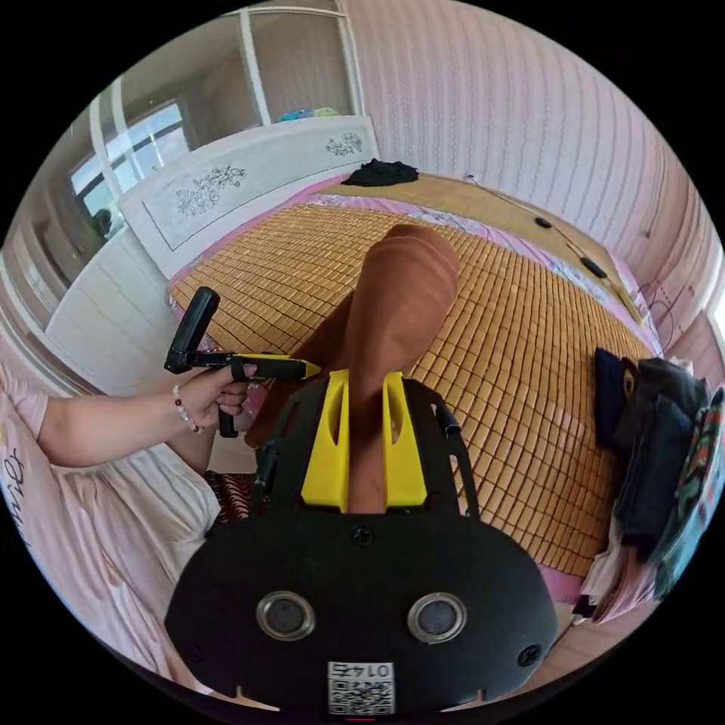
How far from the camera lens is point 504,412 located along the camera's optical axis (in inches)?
11.86

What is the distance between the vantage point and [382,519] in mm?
48

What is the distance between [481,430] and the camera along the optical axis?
0.292m

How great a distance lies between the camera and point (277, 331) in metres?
0.431

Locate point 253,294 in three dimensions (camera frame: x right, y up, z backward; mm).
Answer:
(-301, 206, -508)

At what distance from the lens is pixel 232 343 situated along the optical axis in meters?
0.424

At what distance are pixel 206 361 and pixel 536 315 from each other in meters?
0.642

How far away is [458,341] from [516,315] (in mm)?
185

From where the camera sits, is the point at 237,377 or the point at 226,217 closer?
the point at 237,377

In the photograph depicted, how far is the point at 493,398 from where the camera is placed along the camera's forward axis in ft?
1.032

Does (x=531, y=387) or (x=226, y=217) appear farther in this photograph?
(x=226, y=217)

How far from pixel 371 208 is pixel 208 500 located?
1.069 meters

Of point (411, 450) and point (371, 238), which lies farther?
point (371, 238)

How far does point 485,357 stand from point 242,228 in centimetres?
119.3

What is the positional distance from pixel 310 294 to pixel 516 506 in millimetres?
576

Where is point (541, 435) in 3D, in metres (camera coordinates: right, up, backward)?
(0.300, -0.109, -0.272)

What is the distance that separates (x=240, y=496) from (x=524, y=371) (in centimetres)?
59.7

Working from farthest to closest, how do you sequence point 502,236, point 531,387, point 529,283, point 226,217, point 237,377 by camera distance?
point 226,217 > point 502,236 > point 529,283 > point 531,387 > point 237,377

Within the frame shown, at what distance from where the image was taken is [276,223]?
0.782m

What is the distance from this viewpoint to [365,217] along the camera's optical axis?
700 millimetres

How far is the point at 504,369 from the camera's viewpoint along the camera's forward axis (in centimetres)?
33.7

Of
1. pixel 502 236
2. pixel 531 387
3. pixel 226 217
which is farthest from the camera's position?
pixel 226 217

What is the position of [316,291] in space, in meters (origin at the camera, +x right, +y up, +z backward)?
(-0.113, 0.188, -0.478)
